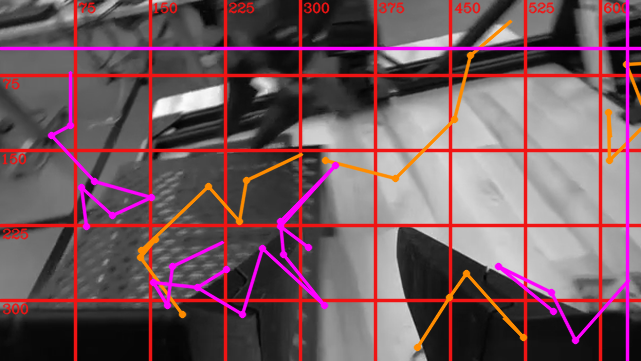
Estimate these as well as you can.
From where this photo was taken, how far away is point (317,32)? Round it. 13 in
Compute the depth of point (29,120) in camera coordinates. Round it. 85 in
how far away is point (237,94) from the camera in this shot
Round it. 14 in
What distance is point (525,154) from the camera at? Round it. 18 in
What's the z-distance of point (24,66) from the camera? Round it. 123 in
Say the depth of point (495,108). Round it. 21 in
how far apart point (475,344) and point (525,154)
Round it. 19 in
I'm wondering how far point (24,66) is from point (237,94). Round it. 155 in
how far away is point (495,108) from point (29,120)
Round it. 106 in
